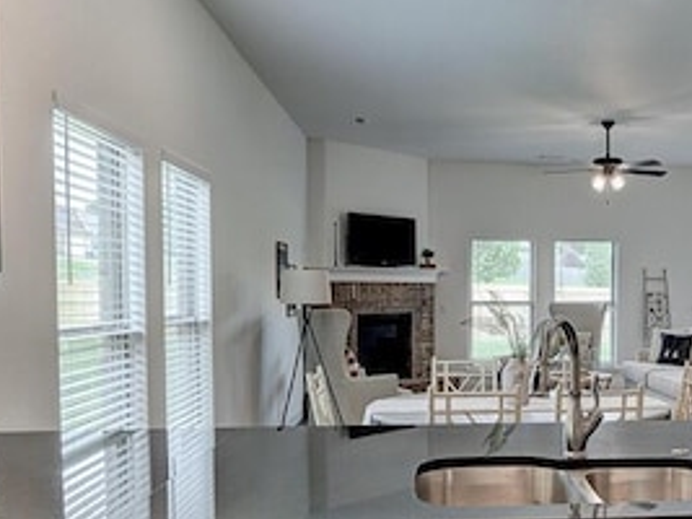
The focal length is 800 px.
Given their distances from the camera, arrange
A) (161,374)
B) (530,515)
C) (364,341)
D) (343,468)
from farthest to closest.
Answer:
1. (364,341)
2. (161,374)
3. (343,468)
4. (530,515)

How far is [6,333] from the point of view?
267 centimetres

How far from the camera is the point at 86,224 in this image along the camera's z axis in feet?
10.9

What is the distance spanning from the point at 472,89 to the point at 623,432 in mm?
4441

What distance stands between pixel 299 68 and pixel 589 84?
2129 millimetres

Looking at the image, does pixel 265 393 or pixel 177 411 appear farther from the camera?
pixel 265 393

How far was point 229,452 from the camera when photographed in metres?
2.16

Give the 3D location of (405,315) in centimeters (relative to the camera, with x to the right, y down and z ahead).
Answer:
(71, 65, 922)

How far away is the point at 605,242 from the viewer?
9.86 metres

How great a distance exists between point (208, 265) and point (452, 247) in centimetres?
536

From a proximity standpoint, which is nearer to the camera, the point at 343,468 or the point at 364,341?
the point at 343,468

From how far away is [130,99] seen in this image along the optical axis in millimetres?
3744

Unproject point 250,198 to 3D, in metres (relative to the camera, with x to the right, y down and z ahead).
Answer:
(-0.63, -0.42, 6.07)

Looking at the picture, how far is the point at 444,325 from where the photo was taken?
9.83 m

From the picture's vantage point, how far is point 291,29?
5125mm

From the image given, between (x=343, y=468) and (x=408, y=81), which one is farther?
(x=408, y=81)

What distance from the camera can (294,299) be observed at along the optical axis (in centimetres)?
646

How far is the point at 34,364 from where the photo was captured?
283cm

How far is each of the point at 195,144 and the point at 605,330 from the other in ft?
22.1

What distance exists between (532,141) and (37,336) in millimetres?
6393

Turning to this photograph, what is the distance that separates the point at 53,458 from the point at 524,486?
118 centimetres

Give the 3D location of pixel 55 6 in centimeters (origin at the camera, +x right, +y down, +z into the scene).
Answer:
(-92, -83, 303)

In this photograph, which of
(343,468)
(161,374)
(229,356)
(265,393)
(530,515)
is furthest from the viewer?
(265,393)
